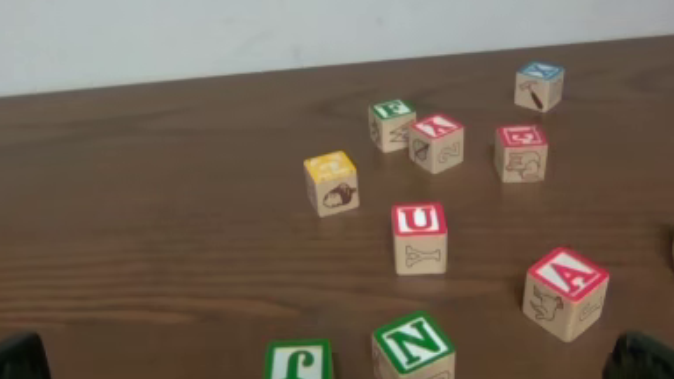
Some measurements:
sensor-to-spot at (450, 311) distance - 13 inches
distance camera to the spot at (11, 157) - 20 inches
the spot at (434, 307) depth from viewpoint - 13 inches
